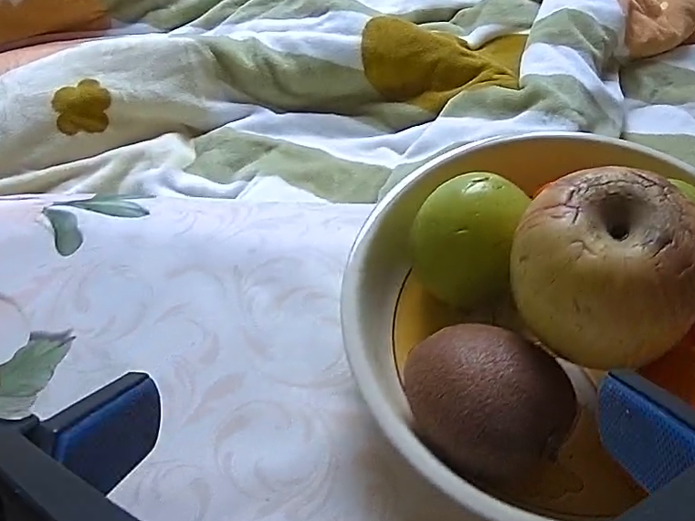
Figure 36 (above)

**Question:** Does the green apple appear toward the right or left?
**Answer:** right

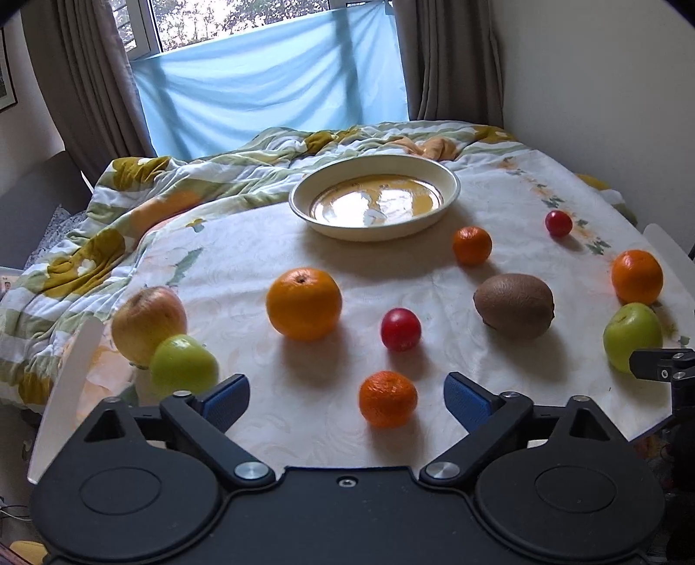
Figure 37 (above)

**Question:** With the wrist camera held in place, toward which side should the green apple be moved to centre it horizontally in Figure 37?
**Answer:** right

